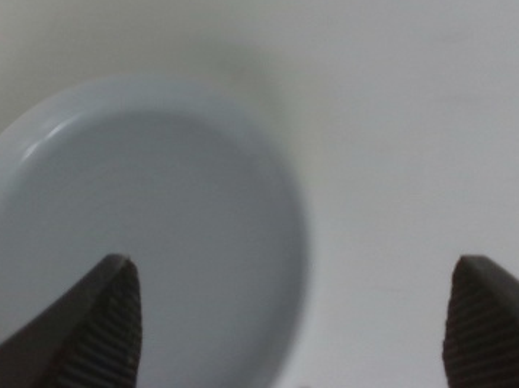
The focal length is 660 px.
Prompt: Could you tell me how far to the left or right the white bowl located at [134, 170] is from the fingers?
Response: 2.7in left, more or less.

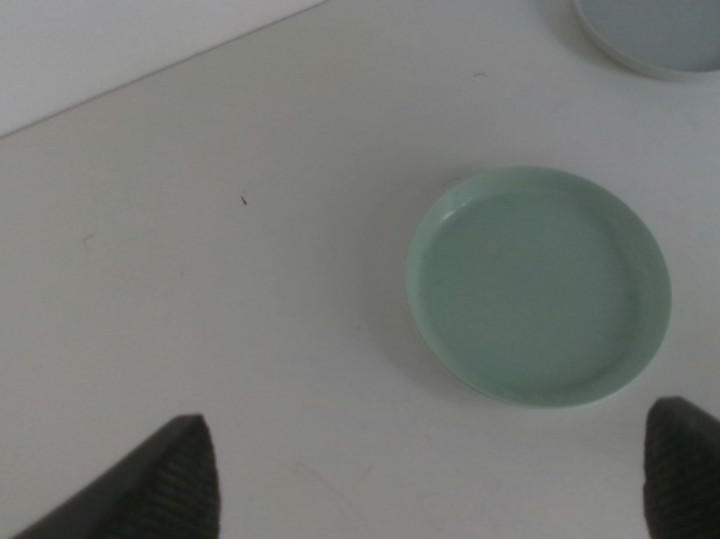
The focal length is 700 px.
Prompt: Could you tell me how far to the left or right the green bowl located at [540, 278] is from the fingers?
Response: 3.6in right, more or less.

